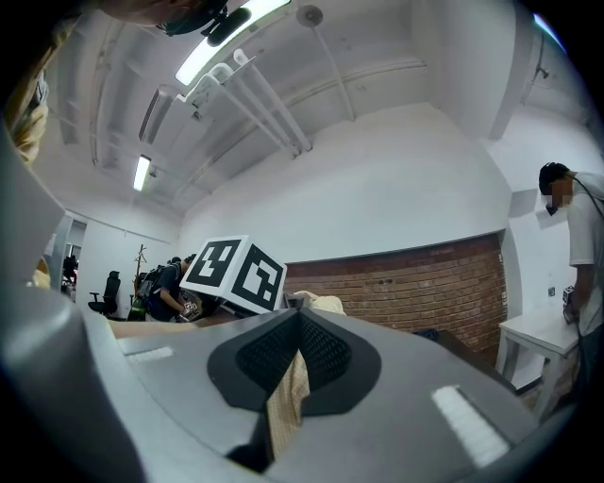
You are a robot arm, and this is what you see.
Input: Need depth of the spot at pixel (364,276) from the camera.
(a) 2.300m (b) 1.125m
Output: (b)
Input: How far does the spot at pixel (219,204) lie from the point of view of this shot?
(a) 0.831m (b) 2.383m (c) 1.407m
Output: (b)
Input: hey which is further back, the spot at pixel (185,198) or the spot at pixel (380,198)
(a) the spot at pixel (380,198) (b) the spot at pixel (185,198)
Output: (b)
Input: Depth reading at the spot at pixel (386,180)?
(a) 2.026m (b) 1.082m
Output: (b)
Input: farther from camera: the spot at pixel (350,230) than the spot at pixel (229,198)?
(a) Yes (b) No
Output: (b)
